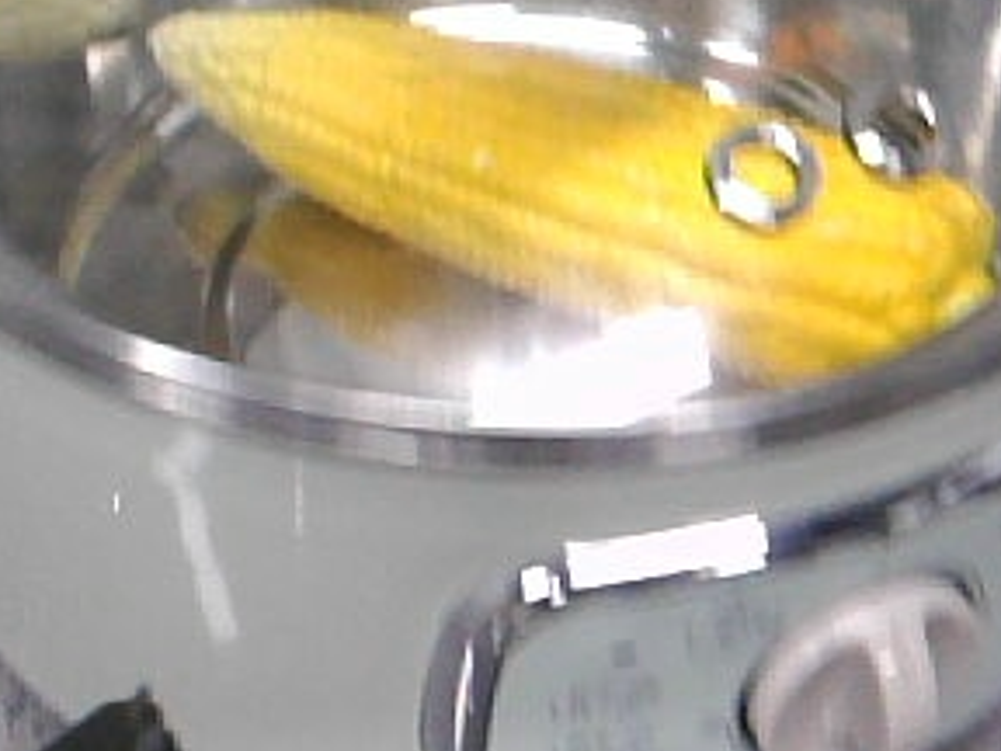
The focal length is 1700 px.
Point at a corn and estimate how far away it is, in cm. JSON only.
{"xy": [540, 172], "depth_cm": 31.6}
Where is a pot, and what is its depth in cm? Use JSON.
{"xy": [571, 582], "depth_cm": 22.4}
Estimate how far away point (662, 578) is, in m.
0.23
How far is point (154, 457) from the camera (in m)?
0.22
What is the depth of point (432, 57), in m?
0.33
